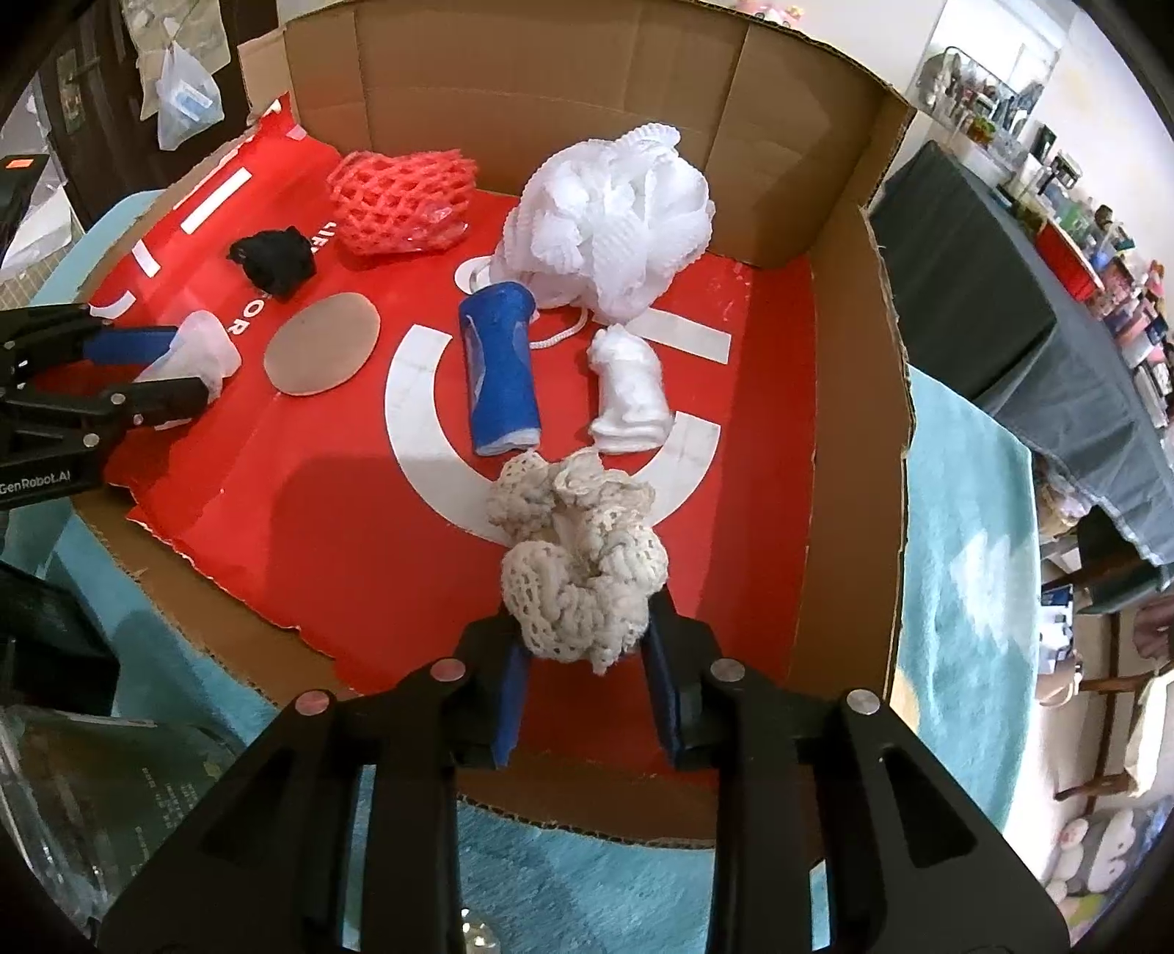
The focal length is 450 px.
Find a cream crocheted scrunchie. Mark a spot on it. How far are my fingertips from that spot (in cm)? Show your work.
Where the fingertips would meet: at (586, 592), depth ≈ 12.9 cm
Cream crocheted scrunchie: at (580, 566), depth ≈ 10.3 cm
Forward = object depth - fingertip depth = 10.3 - 12.9 = -2.6 cm
Right of the fingertips ≈ -0.2 cm
Down from the fingertips ≈ -1.4 cm
Total distance = √(forward² + right² + down²) = √((-2.6)² + (-0.2)² + (-1.4)²) = 3.0 cm
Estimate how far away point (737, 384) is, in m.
0.19
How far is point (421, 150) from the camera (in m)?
0.22
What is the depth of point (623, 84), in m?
0.16
